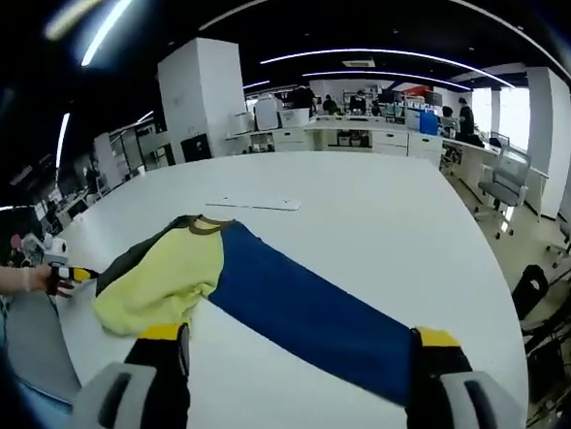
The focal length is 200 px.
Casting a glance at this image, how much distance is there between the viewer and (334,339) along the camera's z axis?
0.20 metres

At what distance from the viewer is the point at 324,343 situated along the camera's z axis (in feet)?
0.64

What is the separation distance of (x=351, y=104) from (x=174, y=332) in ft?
19.80

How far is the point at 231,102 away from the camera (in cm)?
278.7

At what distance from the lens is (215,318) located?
0.799 ft

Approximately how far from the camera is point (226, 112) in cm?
273.6

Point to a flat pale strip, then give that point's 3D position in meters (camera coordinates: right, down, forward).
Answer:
[251,204], at (-0.091, -0.028, 0.542)

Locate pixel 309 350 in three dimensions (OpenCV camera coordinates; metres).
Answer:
(0.026, 0.150, 0.189)

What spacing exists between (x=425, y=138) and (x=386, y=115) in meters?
3.62

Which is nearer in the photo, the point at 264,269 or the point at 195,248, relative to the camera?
the point at 264,269

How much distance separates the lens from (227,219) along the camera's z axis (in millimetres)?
488

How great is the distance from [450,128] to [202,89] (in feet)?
10.19

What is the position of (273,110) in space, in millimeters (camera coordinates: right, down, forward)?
(-151, -1256, 2228)

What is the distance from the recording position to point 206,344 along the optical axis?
208 millimetres

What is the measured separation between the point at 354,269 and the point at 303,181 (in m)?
0.41

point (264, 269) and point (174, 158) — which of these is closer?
point (264, 269)

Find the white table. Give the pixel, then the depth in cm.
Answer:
(383, 216), 40.8 cm

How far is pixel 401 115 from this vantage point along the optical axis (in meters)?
4.36

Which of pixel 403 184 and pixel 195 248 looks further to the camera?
pixel 403 184

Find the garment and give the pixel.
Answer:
(265, 294)
